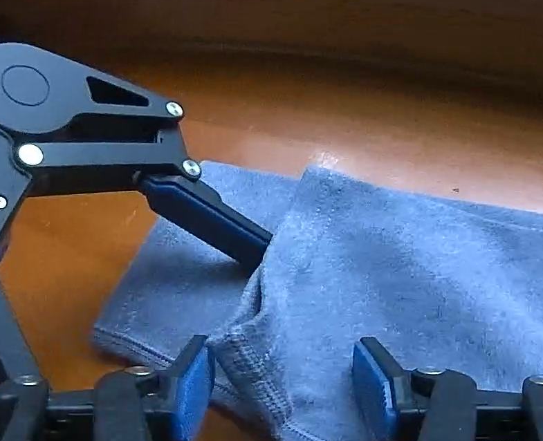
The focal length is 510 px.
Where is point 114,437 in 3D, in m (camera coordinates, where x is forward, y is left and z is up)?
(0.072, 0.025, -0.033)

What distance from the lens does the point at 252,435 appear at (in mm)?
146

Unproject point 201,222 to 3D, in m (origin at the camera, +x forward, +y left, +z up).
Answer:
(0.179, 0.024, -0.001)

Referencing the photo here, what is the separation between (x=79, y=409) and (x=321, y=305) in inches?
4.00

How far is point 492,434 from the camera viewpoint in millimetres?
88

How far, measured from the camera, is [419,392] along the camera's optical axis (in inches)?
3.97

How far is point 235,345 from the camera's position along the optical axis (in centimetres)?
13.3

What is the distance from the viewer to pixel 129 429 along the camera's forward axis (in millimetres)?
75

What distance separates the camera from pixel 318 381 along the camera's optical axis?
145 millimetres

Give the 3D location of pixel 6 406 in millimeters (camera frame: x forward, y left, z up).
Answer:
(81, 49, -33)

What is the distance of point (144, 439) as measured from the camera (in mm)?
73

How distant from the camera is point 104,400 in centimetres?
8.4

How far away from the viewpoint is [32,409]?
3.07 inches
